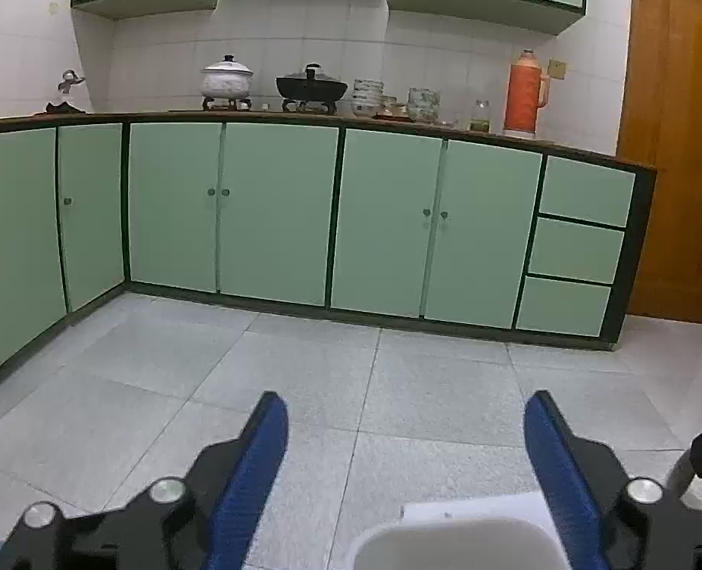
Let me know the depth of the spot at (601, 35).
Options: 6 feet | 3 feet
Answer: 6 feet
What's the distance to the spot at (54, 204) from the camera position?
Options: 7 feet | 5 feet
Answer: 5 feet
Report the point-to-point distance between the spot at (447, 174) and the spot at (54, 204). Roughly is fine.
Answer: 5 feet
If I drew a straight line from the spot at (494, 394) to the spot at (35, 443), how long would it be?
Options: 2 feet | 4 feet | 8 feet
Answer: 4 feet
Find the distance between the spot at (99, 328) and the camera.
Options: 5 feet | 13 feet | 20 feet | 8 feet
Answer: 5 feet
